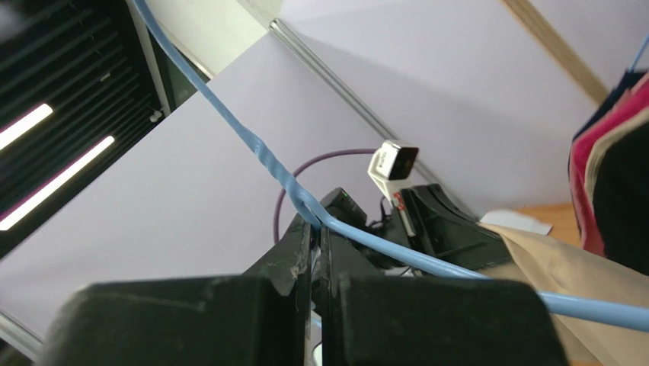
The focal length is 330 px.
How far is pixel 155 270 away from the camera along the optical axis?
0.84 metres

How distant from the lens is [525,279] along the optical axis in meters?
0.28

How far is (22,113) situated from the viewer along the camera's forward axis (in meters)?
2.16

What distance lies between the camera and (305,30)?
3.294 feet

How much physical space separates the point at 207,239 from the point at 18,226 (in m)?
2.70

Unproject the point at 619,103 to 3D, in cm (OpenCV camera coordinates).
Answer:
(30.2, -7.8, 32.8)

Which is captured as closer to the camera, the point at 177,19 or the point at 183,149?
the point at 183,149

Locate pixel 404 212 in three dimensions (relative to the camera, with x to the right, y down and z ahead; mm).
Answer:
(90, 34, 349)

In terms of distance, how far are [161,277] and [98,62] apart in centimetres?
219.0

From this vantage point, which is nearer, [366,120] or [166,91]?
[366,120]

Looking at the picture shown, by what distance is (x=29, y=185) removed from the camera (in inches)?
99.53

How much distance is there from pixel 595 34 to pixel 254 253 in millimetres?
880

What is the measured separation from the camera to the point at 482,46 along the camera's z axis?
0.71 meters

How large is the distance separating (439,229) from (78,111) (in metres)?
2.97

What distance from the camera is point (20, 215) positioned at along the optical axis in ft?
8.32

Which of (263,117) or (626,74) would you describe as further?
(263,117)

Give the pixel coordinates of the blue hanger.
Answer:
[263, 156]

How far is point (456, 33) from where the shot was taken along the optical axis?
2.363 ft
